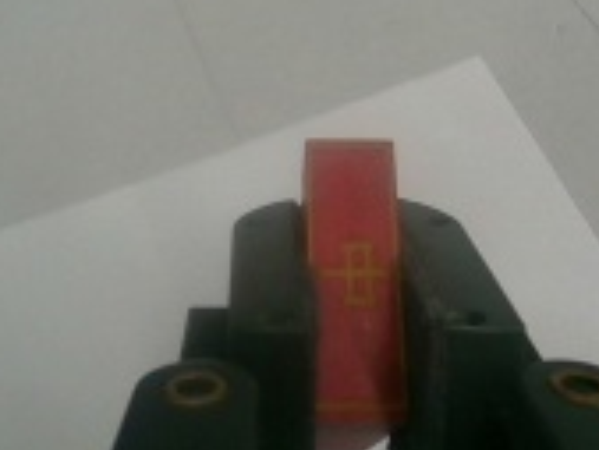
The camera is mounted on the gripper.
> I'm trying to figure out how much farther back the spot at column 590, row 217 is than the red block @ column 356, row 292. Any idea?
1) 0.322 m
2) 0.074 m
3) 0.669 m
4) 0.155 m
2
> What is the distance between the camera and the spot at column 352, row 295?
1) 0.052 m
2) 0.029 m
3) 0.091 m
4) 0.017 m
3
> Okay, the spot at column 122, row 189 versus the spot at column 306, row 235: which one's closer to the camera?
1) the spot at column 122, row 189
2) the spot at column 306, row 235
2
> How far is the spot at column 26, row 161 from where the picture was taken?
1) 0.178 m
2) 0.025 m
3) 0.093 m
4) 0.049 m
1
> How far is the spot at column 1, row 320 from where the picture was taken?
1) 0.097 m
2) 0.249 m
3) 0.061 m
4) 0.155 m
4
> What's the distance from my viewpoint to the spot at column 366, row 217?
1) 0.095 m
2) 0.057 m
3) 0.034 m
1
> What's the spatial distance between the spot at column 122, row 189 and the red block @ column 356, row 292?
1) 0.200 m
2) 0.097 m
2
